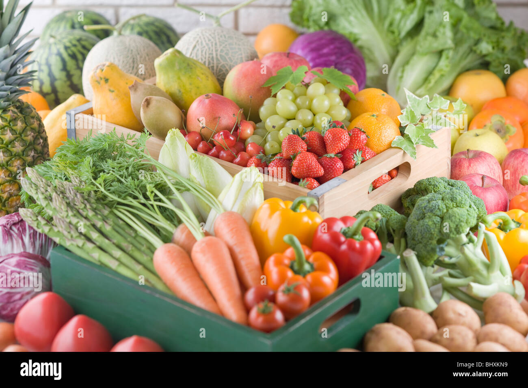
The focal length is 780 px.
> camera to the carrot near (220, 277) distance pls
Roughly 33.4 inches.
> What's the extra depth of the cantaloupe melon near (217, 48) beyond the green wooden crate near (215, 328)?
Around 19.1 inches deeper.
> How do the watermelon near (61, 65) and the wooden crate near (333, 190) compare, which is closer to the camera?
Going with the wooden crate.
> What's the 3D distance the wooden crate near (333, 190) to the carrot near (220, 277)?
approx 8.1 inches
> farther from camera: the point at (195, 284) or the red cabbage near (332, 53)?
The red cabbage near (332, 53) is deeper.
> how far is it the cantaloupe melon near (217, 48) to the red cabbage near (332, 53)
Straight line: 9.6 inches.
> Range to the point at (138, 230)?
Close to 36.6 inches.
